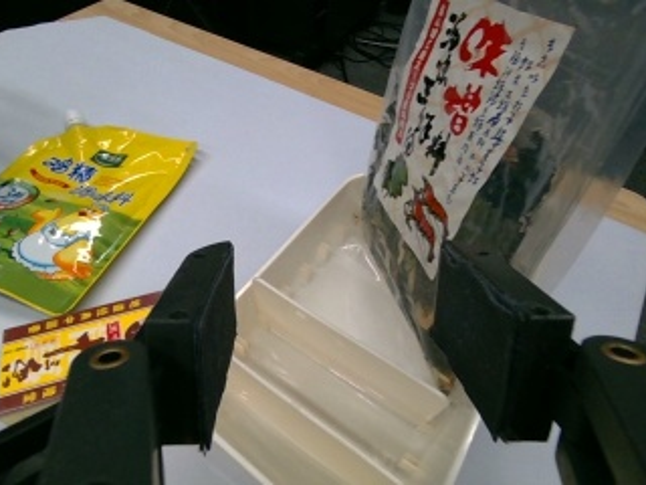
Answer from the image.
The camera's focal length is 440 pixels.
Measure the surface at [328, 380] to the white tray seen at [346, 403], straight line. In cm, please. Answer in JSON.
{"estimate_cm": 1.8}
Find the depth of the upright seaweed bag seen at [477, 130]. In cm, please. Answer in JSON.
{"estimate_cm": 20.0}
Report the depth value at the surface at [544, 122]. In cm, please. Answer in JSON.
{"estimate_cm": 17.1}
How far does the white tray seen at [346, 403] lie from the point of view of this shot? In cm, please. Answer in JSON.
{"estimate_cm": 28.3}
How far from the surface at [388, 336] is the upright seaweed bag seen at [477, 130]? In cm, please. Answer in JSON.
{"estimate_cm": 16.4}
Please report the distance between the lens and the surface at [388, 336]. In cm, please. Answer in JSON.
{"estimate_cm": 31.3}
